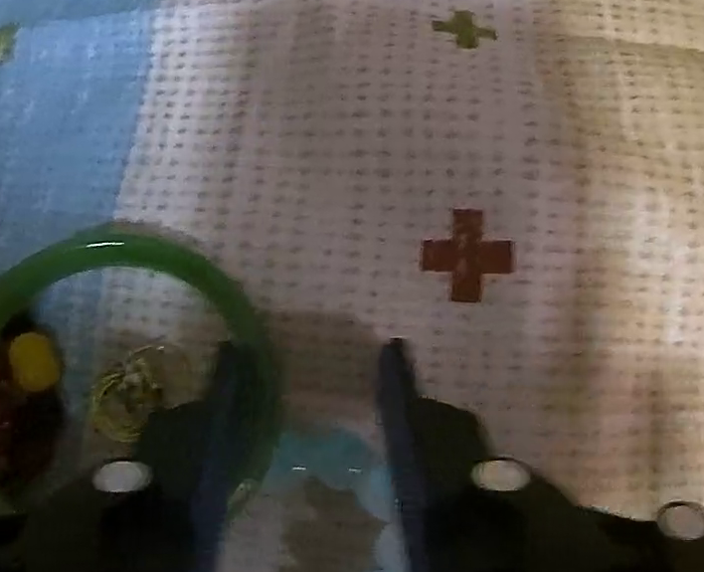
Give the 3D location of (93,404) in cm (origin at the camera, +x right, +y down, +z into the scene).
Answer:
(-5.8, 2.8, 12.9)

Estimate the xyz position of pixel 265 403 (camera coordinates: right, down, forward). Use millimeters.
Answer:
(-17, 24, 121)

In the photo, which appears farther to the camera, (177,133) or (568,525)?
(177,133)

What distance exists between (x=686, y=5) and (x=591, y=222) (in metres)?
0.076

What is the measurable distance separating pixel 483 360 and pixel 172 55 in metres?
0.110

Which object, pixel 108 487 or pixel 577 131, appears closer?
pixel 108 487

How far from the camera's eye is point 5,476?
0.124 metres

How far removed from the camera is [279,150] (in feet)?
0.454

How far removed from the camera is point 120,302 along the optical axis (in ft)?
0.441

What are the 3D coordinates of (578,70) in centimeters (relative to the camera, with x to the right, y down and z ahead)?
(5.6, -5.1, 13.6)

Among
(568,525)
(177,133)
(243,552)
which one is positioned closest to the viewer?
(568,525)

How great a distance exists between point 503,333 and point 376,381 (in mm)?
28

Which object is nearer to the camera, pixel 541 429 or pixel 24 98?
pixel 541 429

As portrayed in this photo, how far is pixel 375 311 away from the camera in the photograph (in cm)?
12.7

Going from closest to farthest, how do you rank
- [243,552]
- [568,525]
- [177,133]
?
1. [568,525]
2. [243,552]
3. [177,133]

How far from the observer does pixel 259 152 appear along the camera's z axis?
0.139 m

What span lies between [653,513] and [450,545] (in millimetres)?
64

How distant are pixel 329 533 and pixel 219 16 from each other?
13.1 centimetres

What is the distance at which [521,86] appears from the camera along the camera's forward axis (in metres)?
0.136

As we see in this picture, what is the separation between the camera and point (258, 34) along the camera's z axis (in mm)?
147

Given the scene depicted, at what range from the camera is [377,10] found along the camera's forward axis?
145 millimetres

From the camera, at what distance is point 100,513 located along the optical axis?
72 mm
